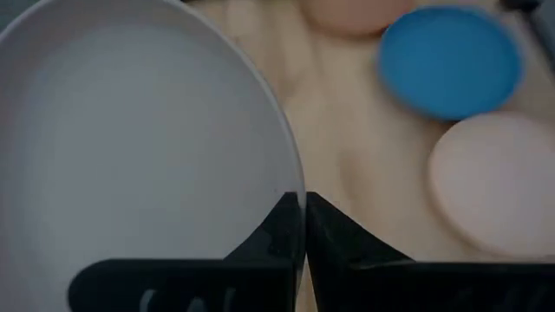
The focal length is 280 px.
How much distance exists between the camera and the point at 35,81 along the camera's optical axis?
0.487ft

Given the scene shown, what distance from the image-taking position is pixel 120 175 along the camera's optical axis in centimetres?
15.2

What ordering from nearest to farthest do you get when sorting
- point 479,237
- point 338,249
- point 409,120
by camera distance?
point 338,249 < point 479,237 < point 409,120

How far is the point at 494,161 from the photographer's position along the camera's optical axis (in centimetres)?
38.3

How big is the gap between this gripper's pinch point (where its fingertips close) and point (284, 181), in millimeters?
16

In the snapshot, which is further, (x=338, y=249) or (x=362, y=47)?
(x=362, y=47)

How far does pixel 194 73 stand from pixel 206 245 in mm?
84

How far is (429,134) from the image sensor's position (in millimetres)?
410

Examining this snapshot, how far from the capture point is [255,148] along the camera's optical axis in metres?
0.13

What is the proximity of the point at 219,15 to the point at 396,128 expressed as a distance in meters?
0.39

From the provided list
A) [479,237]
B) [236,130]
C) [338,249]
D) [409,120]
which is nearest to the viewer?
[338,249]

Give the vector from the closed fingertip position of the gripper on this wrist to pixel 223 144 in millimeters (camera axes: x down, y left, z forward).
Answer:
(-26, 37, 25)

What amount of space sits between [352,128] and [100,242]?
0.36 meters

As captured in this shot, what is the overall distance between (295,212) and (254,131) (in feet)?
0.17

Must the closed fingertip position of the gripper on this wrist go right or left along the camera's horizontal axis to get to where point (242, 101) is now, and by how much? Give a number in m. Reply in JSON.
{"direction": "left", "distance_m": 0.027}

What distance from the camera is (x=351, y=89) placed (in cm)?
44.8

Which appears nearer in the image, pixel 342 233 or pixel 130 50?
pixel 342 233

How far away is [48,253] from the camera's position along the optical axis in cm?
15.6

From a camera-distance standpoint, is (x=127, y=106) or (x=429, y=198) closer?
(x=127, y=106)

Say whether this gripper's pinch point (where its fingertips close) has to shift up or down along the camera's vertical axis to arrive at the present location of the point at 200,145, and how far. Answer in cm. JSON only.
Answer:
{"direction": "up", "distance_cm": 2.6}

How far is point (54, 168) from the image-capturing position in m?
0.16

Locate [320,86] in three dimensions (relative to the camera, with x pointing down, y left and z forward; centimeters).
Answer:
(-11.8, -6.6, 45.7)

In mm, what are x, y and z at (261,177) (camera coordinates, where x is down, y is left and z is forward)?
(8, 8, 127)

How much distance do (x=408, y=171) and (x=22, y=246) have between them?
0.41 metres

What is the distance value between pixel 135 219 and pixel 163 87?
2.86 inches

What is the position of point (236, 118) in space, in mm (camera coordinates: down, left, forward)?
(-19, 20, 130)

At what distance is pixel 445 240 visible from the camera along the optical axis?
36.3 centimetres
